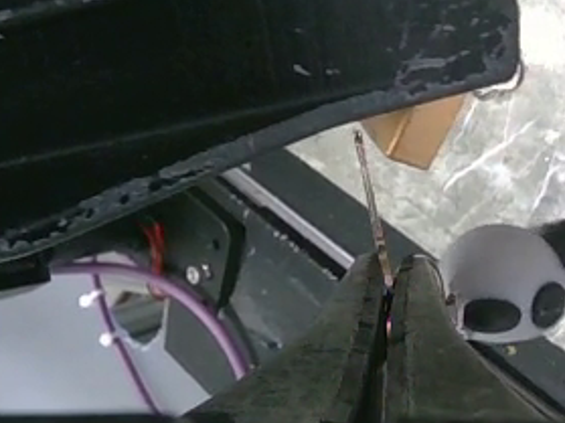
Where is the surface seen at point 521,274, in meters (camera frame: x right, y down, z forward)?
(0.050, 0.013, 0.162)

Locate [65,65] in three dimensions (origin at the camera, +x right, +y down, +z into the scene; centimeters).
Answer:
(-2.4, -1.6, 9.4)

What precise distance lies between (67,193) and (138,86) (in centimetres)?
1.5

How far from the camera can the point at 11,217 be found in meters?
0.093

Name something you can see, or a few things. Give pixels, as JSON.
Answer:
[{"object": "key", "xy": [367, 199]}]

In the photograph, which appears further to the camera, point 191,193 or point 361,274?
point 191,193

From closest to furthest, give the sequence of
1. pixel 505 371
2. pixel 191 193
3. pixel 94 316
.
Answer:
pixel 505 371
pixel 191 193
pixel 94 316

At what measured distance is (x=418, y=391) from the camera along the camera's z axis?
0.277ft

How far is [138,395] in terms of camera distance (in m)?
0.554

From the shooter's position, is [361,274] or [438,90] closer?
[438,90]

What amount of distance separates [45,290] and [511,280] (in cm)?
53.0

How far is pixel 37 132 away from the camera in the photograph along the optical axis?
0.097 m

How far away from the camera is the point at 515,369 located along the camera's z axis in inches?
12.60

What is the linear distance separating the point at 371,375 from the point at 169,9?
4.8 centimetres

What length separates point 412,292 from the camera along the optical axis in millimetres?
120

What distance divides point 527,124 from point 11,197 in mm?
226

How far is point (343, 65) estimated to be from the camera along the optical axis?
10.2 centimetres

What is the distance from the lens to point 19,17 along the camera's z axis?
87 millimetres
